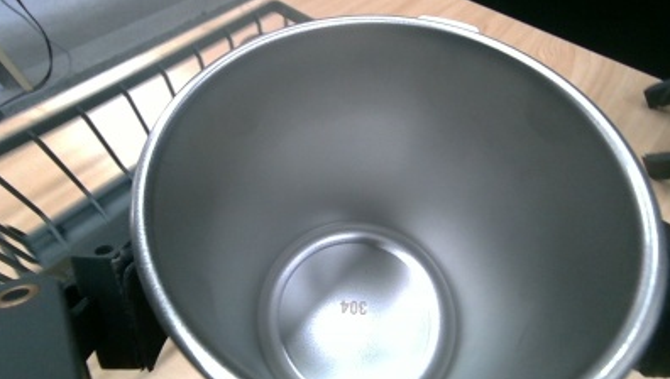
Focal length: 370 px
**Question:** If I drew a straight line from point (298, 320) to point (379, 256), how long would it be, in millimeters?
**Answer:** 33

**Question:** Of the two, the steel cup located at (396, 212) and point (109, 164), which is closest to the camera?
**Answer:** steel cup located at (396, 212)

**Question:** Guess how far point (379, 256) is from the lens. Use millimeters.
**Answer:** 122

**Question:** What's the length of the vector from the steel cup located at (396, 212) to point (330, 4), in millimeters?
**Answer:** 424

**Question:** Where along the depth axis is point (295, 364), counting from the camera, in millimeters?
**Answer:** 101

